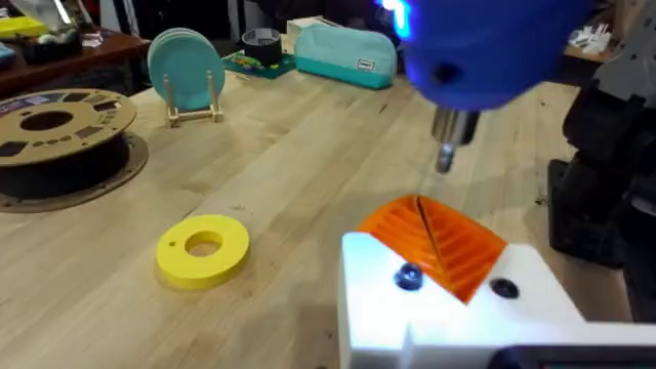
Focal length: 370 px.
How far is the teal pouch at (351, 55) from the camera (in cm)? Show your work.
Physical size ≈ 22.1 cm
Opposite edges: (296, 43), (396, 65)
Apparent size = √((396 - 296)² + (65 - 43)²) = 102 px
Distance from the camera = focal length × physical size / apparent size = 370 × 22.1 / 102 = 80.2 cm
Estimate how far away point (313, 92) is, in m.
0.730
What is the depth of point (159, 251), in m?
0.359
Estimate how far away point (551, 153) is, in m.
0.576
